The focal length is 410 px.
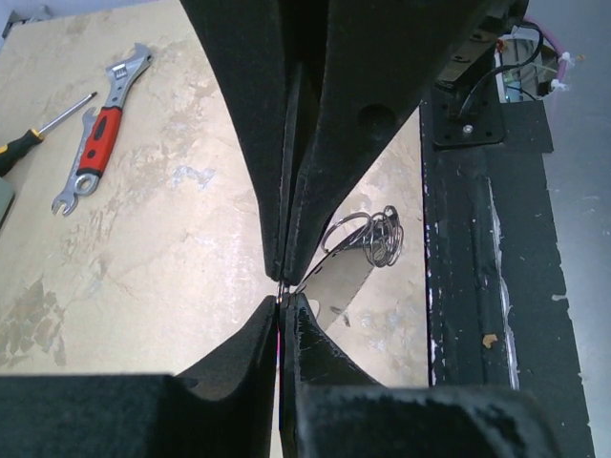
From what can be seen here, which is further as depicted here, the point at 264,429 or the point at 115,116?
the point at 115,116

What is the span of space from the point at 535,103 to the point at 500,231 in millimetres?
153

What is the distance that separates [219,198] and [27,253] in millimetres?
252

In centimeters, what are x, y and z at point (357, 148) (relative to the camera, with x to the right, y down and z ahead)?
(1.1, -1.7, 8.7)

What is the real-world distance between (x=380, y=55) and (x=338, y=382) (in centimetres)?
5.8

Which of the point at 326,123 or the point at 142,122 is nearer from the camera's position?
the point at 326,123

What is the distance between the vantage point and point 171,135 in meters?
0.532

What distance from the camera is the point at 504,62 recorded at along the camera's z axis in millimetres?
456

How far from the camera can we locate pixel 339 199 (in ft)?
0.339

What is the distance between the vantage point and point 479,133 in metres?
0.421

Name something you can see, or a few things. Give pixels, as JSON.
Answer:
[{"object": "keyring", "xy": [368, 238]}, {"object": "flat silver key", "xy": [344, 281]}]

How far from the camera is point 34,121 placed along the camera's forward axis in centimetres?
60.9

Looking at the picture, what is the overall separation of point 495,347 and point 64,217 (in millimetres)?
504

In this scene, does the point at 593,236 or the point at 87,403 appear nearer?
the point at 87,403

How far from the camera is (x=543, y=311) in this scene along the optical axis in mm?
339

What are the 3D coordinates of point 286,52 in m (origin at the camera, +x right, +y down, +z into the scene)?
(-0.003, -0.031, 0.073)

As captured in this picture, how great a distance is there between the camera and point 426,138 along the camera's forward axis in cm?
44.0

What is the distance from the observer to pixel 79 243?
0.488 m
